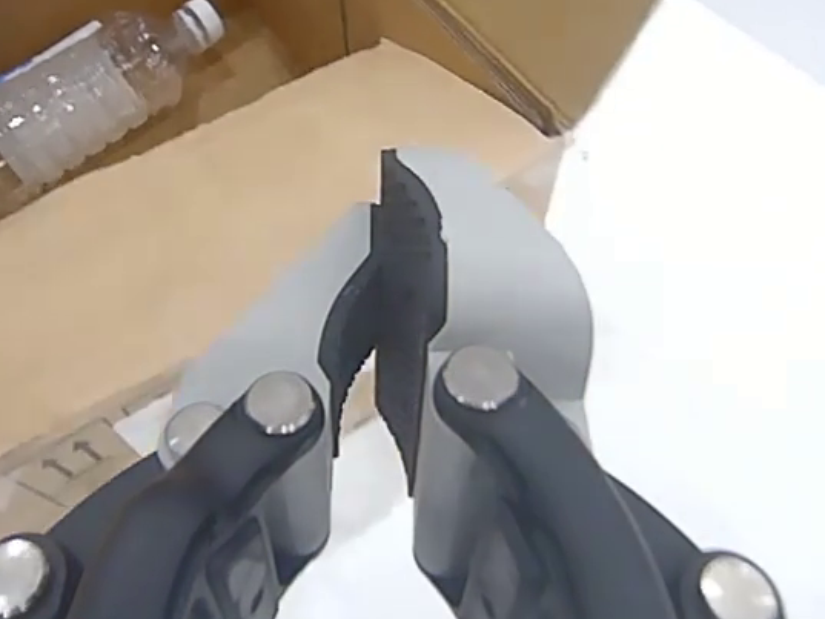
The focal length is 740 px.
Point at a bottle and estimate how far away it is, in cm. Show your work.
Location: (11, 137)
Opposite edges: (53, 45), (110, 143)
Size in pixels = sqrt((110 - 53)^2 + (143 - 45)^2) = 113 px
Actual size: about 6.4 cm
Depth = focal length * actual size / size in pixels = 740 * 6.4 / 113 = 41.9 cm
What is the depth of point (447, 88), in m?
0.296
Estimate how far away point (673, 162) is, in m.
0.441
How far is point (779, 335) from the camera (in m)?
0.381
